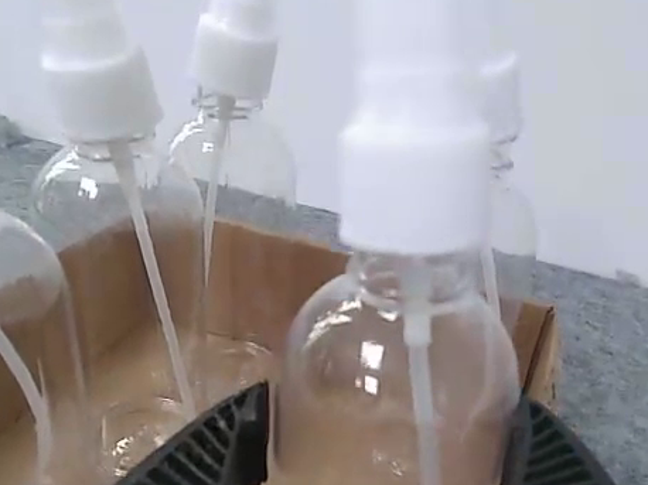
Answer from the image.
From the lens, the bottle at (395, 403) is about 11 cm away.
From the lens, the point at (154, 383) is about 22 cm away.
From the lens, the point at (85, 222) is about 16 cm away.
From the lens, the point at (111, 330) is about 24 cm away.
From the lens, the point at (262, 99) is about 19 cm away.
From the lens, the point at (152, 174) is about 17 cm away.
